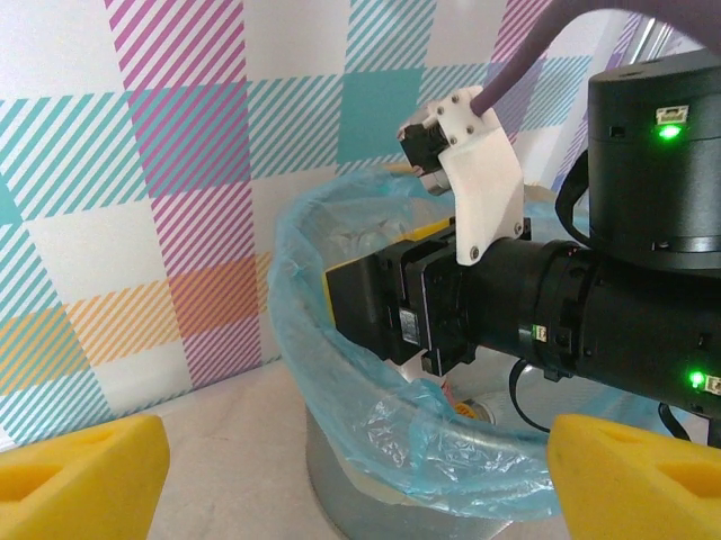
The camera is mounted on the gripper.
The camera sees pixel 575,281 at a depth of 17.7 centimeters.
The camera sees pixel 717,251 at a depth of 13.2 centimeters.
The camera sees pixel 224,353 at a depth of 52.3 centimeters.
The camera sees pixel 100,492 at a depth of 7.0 centimeters.
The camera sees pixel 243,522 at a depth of 41.6 centimeters.
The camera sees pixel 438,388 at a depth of 21.3 centimeters.
